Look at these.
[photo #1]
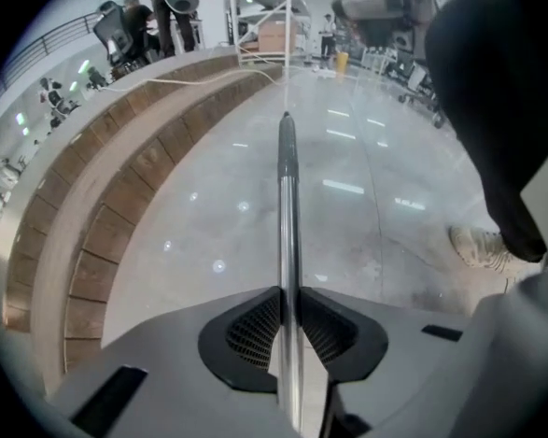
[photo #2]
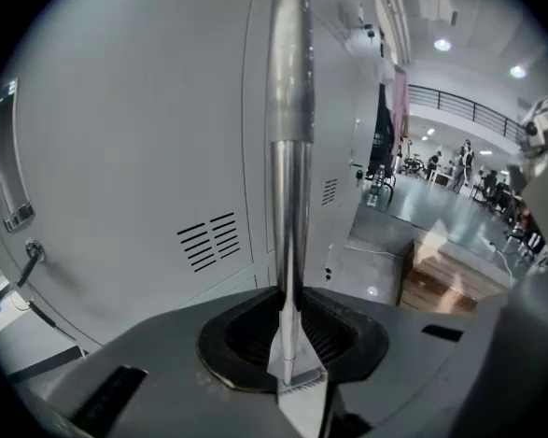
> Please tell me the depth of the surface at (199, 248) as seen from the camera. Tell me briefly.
0.149 m or so.
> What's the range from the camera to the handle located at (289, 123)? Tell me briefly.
I'd estimate 0.064 m.
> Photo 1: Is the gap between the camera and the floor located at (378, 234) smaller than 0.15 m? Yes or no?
No
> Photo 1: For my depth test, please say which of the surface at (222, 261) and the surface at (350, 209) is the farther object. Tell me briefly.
The surface at (350, 209) is deeper.
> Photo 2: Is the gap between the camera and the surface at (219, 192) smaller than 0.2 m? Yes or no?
Yes
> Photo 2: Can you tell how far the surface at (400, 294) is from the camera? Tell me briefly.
The depth is 0.561 m.
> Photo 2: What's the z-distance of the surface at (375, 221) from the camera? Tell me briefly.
The camera is 0.943 m from the surface at (375, 221).
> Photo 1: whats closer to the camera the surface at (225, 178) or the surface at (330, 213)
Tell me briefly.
That's the surface at (330, 213).
